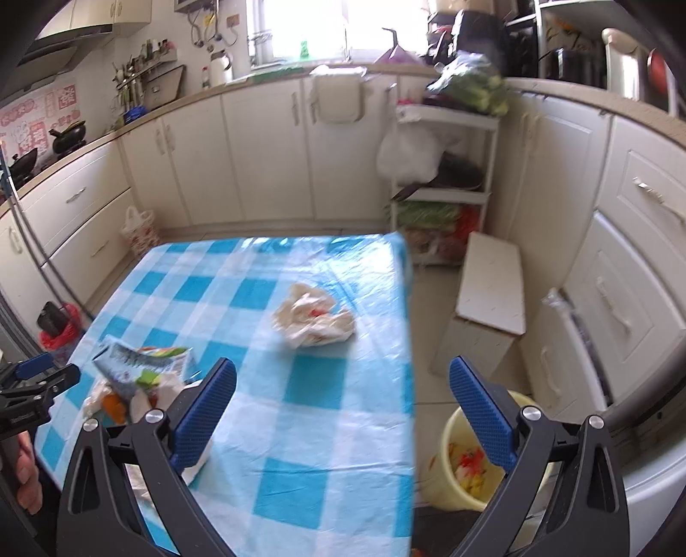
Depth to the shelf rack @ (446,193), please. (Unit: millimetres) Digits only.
798
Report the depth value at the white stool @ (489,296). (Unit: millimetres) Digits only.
544
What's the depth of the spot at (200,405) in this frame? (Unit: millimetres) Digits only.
74
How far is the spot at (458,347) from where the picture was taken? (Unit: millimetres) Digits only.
590
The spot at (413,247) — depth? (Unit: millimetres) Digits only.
960
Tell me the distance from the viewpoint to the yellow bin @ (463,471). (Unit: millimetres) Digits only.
405
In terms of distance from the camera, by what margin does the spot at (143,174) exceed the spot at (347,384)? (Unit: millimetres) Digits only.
819
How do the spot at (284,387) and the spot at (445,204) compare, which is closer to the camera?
spot at (284,387)
